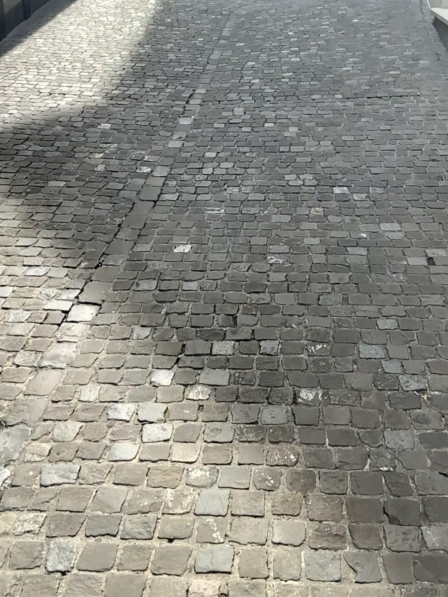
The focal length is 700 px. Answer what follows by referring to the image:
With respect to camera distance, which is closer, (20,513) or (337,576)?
(337,576)

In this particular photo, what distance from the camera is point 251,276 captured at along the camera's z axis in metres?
3.30

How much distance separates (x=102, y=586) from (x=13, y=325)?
55.4 inches

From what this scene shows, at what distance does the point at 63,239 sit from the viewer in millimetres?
3687

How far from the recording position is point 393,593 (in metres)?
1.76

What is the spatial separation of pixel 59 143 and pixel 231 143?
1212mm

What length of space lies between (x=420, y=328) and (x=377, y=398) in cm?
52

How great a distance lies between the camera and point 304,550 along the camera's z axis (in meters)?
1.88

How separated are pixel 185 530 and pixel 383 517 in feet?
1.79

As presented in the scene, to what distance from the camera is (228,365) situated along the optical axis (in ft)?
8.80

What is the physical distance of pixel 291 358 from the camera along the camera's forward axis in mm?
2708

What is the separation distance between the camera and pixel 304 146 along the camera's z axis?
15.6 feet

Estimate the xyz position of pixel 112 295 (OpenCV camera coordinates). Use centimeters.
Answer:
(-50, -1, 318)

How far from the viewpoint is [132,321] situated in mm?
2978

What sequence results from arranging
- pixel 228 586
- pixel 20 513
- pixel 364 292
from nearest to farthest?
pixel 228 586 < pixel 20 513 < pixel 364 292

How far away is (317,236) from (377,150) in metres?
1.33

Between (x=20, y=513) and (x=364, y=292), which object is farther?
(x=364, y=292)

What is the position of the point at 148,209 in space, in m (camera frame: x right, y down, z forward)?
(-0.43, -0.51, 4.00)

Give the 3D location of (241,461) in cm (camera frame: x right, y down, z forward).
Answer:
(6, 50, 219)

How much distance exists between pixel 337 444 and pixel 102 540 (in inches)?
30.2

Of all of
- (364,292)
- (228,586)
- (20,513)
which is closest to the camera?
(228,586)

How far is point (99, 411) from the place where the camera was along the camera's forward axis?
245cm
